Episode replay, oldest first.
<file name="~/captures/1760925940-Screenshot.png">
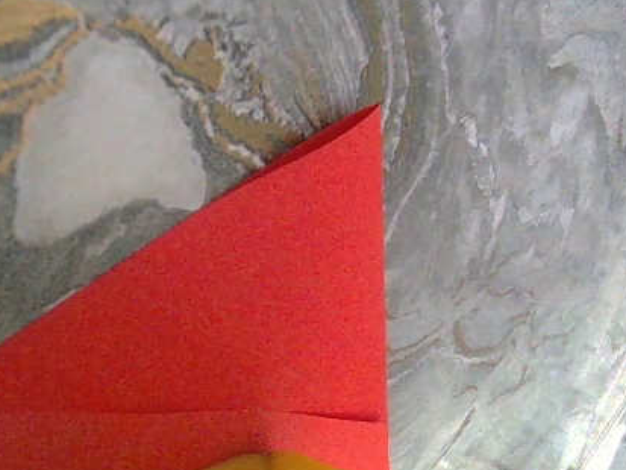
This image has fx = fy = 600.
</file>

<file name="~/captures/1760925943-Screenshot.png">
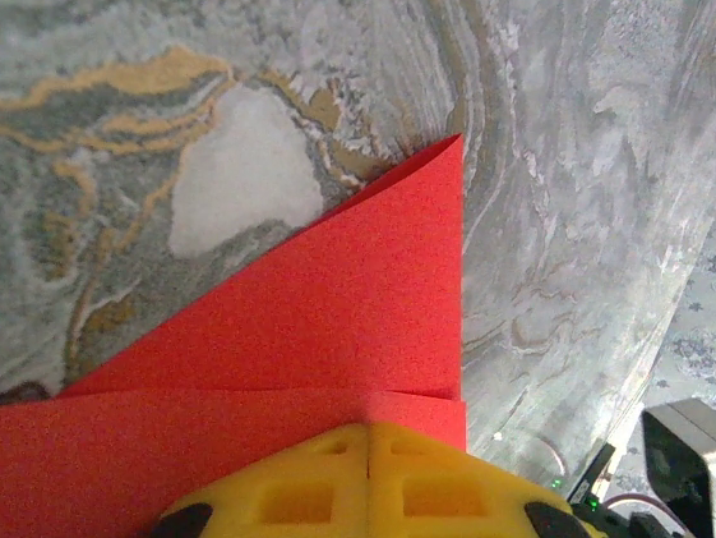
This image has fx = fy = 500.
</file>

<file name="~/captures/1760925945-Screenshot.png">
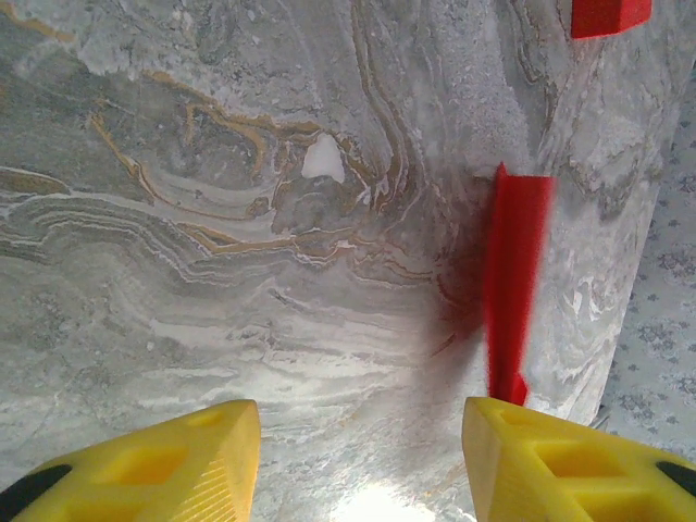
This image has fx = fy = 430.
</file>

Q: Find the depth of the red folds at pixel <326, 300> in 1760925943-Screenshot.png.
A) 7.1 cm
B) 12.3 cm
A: A
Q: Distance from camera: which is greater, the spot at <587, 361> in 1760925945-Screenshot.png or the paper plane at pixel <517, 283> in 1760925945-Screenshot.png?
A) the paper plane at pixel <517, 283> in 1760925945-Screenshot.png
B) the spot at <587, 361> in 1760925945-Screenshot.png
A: B
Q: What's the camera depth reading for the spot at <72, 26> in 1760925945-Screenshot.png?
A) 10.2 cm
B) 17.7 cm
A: A
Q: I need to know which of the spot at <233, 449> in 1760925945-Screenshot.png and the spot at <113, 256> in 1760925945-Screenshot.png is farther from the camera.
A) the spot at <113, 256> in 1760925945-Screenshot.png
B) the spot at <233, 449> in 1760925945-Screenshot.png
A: A
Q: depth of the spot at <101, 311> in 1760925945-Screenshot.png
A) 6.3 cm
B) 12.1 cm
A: B
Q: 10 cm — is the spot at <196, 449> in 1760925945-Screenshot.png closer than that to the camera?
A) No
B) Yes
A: B
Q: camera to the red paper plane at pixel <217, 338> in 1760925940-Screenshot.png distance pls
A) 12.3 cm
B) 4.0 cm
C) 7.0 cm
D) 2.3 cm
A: C
